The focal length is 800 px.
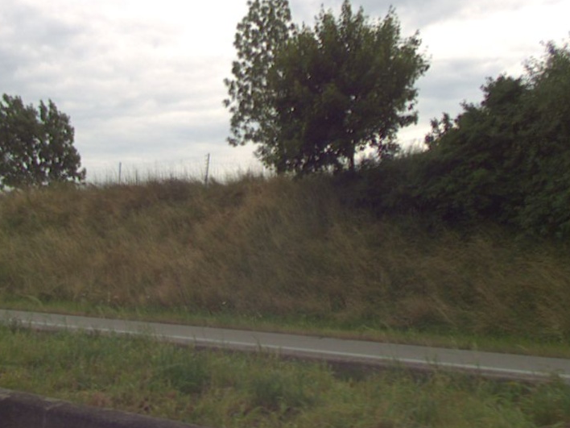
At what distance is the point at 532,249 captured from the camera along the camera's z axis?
824 inches

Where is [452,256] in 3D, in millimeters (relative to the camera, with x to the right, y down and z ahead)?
(4361, 1121, 22227)

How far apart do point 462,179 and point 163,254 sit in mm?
10795

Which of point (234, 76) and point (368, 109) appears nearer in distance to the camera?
point (368, 109)

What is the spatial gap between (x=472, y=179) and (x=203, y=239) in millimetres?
9383

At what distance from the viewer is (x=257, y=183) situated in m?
31.2

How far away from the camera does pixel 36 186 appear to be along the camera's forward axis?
45.8 metres

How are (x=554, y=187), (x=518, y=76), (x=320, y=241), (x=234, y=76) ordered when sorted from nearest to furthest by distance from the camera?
(x=554, y=187) < (x=518, y=76) < (x=320, y=241) < (x=234, y=76)

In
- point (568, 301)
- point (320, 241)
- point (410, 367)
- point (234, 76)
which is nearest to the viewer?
point (410, 367)

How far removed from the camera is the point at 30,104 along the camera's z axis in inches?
1783

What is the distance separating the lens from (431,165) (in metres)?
23.4

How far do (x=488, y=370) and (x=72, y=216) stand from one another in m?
25.8

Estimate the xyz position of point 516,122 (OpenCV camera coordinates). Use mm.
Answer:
(5992, -2347, 22294)

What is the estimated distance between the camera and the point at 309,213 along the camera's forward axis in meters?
26.7

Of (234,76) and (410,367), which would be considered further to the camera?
(234,76)

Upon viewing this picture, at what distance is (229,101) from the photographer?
34.5m

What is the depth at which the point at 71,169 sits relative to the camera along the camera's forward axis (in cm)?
4342

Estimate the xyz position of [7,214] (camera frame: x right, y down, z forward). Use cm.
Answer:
(-1317, 2, 3673)

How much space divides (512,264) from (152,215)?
48.0 ft

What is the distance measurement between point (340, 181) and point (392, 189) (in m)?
2.83

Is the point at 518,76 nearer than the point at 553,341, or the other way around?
the point at 553,341

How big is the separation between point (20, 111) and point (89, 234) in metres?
16.5

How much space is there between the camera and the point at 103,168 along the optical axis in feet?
119
